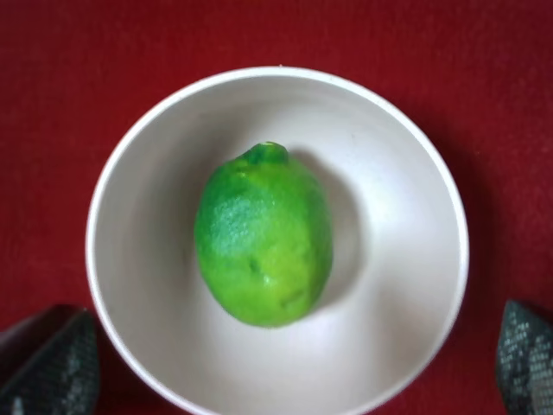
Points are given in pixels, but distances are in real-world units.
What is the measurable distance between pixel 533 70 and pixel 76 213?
240 millimetres

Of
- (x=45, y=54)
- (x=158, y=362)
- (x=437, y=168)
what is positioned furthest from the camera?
(x=45, y=54)

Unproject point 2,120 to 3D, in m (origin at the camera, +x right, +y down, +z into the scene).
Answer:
(-0.139, -0.044, 0.267)

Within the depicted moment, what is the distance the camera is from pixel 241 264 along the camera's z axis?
0.22 meters

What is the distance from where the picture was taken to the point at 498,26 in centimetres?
25.2

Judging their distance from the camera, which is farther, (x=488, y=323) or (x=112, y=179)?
(x=488, y=323)

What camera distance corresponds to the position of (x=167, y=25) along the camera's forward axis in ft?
0.85

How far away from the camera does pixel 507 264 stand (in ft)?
0.92

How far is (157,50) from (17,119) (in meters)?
0.08

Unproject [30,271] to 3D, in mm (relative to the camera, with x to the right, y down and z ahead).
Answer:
(-134, 34, 287)

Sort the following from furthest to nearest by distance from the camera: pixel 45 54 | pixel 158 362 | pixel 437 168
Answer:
1. pixel 45 54
2. pixel 158 362
3. pixel 437 168

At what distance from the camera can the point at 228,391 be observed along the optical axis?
0.773ft

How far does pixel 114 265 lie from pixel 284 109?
0.10 metres

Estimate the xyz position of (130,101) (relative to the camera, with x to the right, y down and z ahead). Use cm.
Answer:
(-7.5, -5.4, 26.8)

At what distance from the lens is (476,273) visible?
0.28 metres

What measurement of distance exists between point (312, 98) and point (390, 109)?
3.6cm

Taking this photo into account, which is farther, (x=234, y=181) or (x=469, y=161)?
(x=469, y=161)

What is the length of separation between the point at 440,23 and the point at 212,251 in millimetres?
152

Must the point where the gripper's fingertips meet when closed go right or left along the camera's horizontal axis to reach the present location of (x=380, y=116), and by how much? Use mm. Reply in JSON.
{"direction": "right", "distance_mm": 37}

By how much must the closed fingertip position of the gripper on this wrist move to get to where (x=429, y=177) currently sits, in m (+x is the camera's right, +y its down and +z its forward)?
(0.056, -0.042, 0.086)

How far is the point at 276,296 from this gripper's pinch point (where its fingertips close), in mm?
103

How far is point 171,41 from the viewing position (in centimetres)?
26.2

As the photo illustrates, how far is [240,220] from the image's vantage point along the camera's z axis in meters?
0.22

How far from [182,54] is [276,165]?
8.4 cm

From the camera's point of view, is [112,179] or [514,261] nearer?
[112,179]

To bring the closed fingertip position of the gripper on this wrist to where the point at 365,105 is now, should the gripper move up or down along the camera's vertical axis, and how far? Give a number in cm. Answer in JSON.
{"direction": "up", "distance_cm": 6.9}

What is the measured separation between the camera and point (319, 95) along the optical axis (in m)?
0.21
